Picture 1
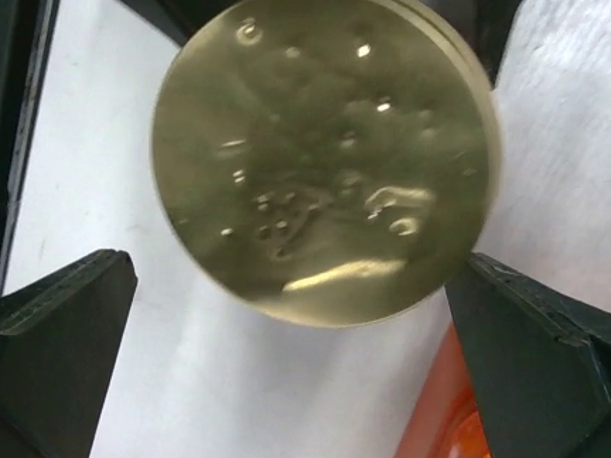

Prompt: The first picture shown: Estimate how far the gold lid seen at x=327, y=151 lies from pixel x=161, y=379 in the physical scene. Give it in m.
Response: Around 0.167 m.

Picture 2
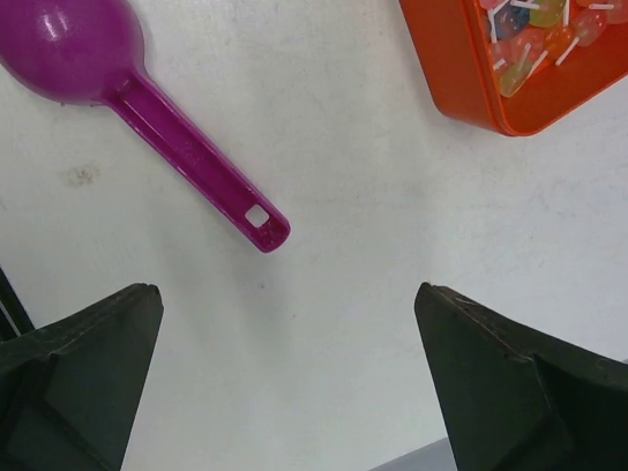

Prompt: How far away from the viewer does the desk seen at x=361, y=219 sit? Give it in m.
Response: The depth is 0.300 m.

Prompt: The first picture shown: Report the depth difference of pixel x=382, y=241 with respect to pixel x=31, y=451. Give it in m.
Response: Pixel x=382, y=241 is 0.027 m farther back.

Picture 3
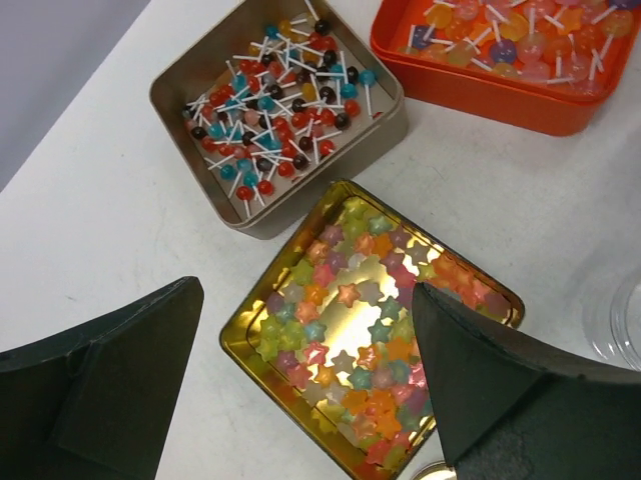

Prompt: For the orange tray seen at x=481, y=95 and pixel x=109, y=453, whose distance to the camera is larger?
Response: The orange tray seen at x=481, y=95 is further away.

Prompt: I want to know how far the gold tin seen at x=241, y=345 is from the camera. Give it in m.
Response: 0.340 m.

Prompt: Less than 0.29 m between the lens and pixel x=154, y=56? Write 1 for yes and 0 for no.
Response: 0

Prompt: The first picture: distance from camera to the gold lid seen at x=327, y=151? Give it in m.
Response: Close to 0.125 m.

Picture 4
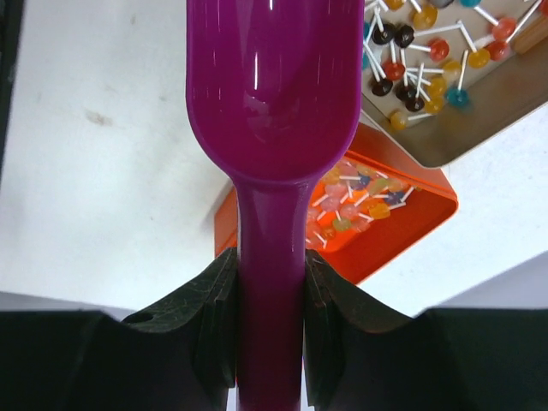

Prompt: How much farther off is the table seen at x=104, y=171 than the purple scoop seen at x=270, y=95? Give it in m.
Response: About 0.204 m further away.

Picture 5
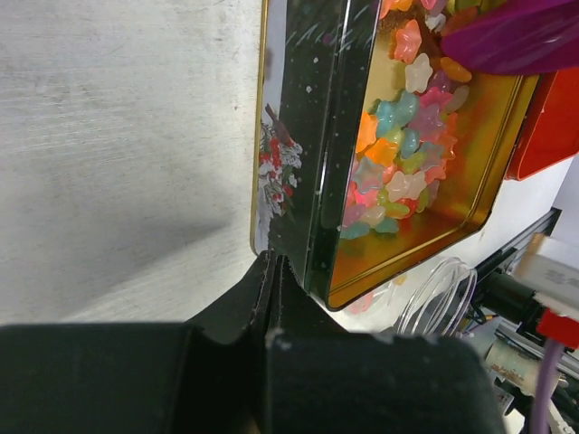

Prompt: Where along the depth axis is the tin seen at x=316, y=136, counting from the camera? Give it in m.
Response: I'd estimate 0.128 m.

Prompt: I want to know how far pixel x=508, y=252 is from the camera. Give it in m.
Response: I'd estimate 0.574 m.

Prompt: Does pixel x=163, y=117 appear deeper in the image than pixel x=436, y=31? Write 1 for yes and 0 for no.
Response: 0

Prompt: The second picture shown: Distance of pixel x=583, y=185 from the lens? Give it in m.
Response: The depth is 0.353 m.

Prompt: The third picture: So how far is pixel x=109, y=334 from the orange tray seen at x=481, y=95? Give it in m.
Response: Estimated: 0.312 m.

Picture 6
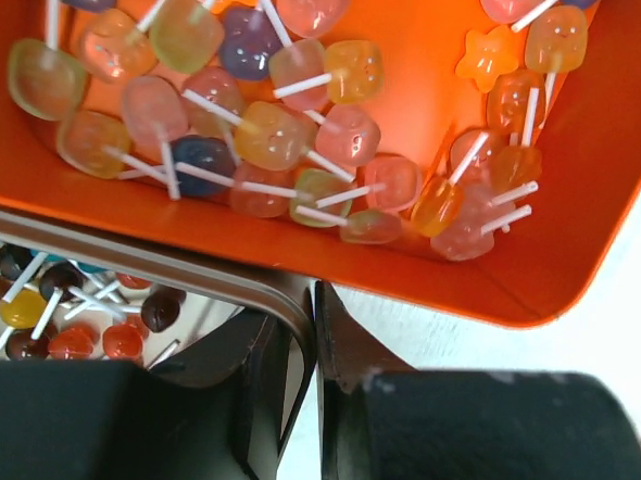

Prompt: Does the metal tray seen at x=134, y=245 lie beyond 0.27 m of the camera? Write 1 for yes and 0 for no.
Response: 0

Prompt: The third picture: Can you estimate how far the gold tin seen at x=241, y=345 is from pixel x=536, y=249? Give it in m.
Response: I'd say 0.255 m.

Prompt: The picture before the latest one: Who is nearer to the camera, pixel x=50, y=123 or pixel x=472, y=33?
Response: Pixel x=50, y=123, it seems.

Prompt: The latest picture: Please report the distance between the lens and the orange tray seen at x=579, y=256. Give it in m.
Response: Roughly 0.132 m.

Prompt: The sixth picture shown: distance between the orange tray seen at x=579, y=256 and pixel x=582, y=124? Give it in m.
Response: Best guess: 0.047 m.

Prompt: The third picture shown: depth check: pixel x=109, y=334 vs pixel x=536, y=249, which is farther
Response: The more distant is pixel x=536, y=249.

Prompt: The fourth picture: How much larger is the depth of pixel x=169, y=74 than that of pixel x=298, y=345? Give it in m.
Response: 0.133 m more distance.

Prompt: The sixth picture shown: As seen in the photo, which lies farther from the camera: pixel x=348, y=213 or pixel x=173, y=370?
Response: My answer is pixel x=348, y=213.

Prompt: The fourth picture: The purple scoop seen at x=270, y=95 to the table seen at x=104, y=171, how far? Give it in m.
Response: Approximately 0.255 m.

